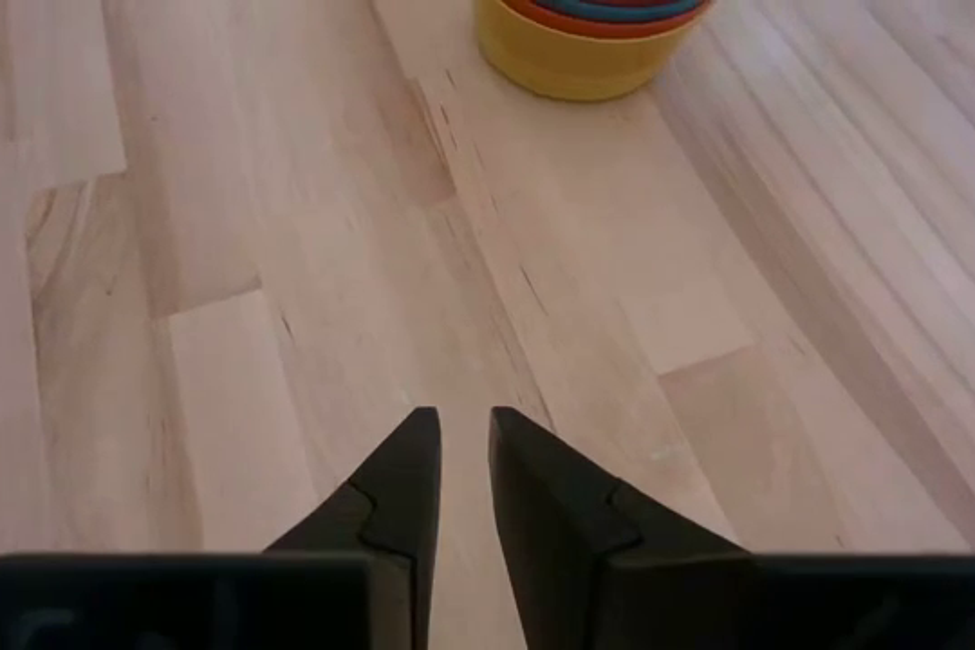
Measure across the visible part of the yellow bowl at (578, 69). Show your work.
Physical size ~ 8.8 cm
Opposite edges: (480, 45), (665, 62)
Size in pixels = sqrt((665 - 480)**2 + (62 - 45)**2) = 186 px
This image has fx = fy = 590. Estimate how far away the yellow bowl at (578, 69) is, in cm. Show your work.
Depth = focal length * physical size / size in pixels = 590 * 8.8 / 186 = 27.9 cm
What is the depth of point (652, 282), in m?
0.248
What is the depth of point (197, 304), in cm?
23.9
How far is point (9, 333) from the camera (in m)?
0.232
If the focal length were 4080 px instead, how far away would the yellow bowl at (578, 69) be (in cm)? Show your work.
Depth = focal length * physical size / size in pixels = 4080 * 8.8 / 186 = 193.0 cm
